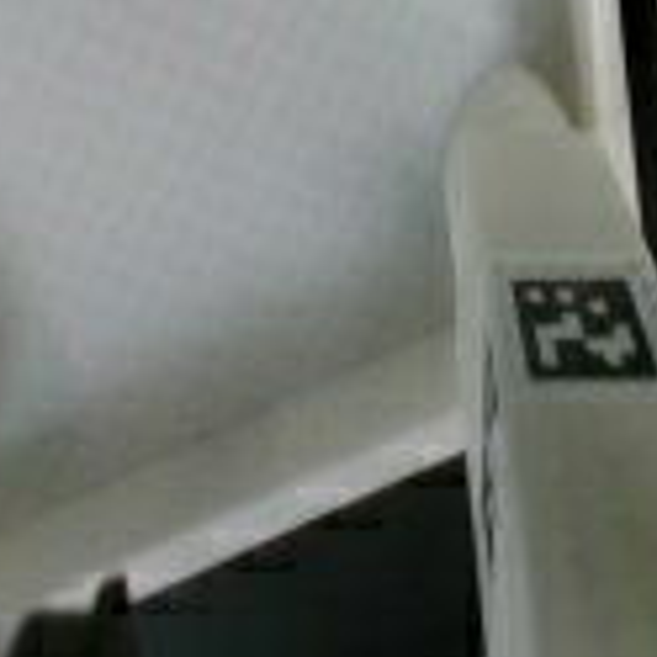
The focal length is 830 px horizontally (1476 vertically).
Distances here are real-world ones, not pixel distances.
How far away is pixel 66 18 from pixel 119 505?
0.07m

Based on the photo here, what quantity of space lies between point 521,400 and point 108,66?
0.413ft

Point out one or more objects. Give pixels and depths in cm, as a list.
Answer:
- leg (574,357): 12.4 cm
- tabletop floor (203,66): 20.5 cm

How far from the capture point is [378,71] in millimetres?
203

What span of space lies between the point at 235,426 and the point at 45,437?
0.162ft

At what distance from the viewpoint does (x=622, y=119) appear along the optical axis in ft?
0.57

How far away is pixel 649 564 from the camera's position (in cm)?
9.6

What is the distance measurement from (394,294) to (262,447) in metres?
0.04

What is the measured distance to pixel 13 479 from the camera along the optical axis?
0.778 feet

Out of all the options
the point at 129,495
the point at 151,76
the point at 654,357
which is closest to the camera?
the point at 654,357

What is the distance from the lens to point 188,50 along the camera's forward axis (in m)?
0.20

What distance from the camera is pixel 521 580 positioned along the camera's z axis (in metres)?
0.10

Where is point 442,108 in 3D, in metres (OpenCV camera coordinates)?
(0.028, -0.031, 0.204)

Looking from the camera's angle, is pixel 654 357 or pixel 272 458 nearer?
pixel 654 357

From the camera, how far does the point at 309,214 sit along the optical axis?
21.4cm

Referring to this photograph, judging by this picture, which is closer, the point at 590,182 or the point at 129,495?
the point at 590,182

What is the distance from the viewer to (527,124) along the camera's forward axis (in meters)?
0.18

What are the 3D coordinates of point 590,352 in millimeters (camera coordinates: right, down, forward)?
(40, 2, 125)
